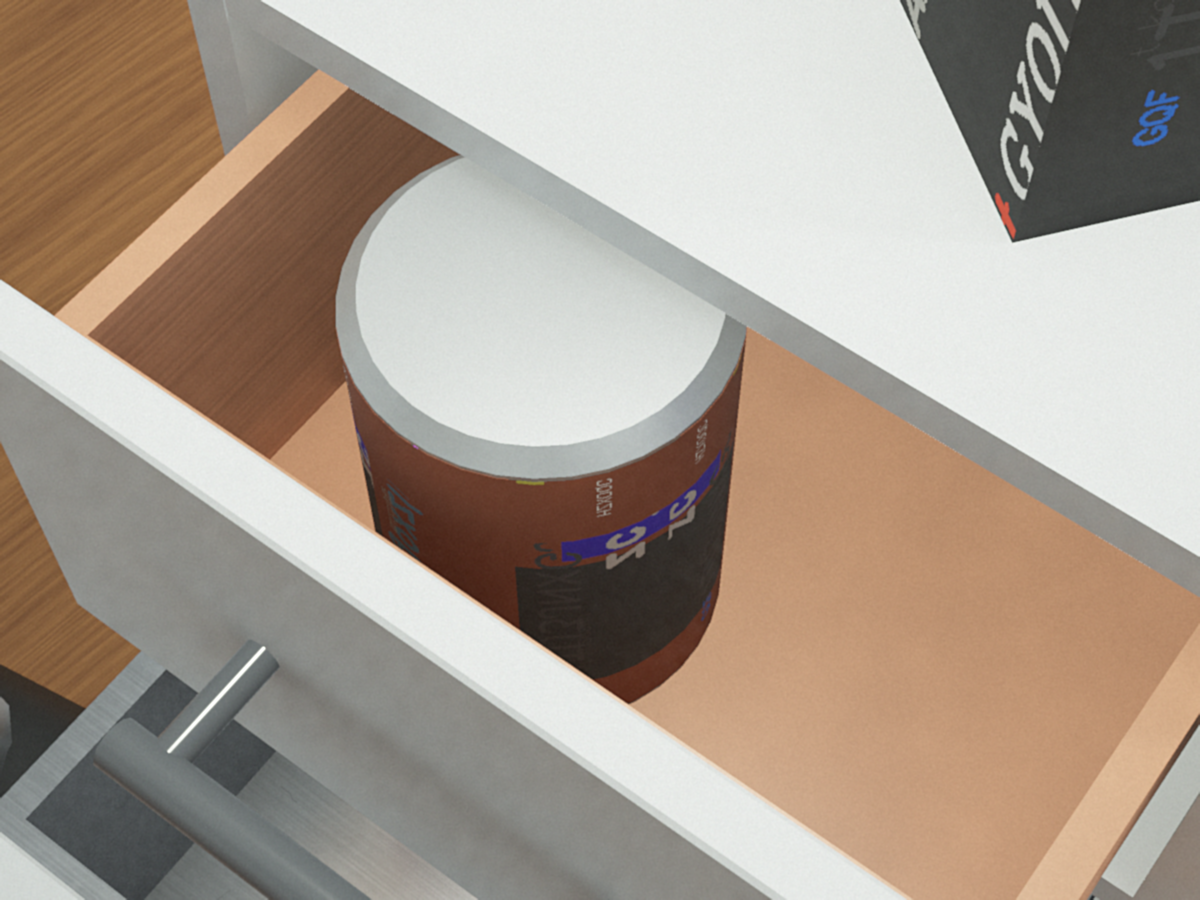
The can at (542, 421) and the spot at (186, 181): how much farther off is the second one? about 26 in
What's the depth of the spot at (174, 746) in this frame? about 15 in
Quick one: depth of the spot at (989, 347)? about 14 in
